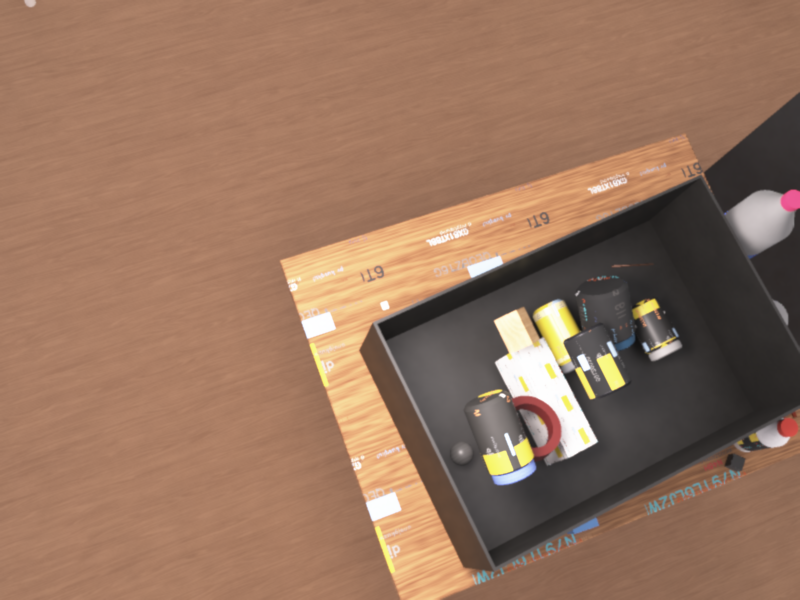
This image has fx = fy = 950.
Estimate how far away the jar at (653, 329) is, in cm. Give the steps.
True span ≈ 10.1 cm
Opposite edges: (640, 302), (666, 354)
Span in the image = √((666 − 640)² + (354 − 302)²) = 58 px
Depth = focal length × true span ÷ span in the image = 950 × 10.1 ÷ 58 = 165.4 cm
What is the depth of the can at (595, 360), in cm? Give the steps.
True span ≈ 10.8 cm
Opposite edges: (581, 331), (612, 392)
Span in the image = √((612 − 581)² + (392 − 331)²) = 68 px
Depth = focal length × true span ÷ span in the image = 950 × 10.8 ÷ 68 = 150.9 cm
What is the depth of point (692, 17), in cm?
299.5
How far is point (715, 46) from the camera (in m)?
2.981
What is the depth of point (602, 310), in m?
1.569
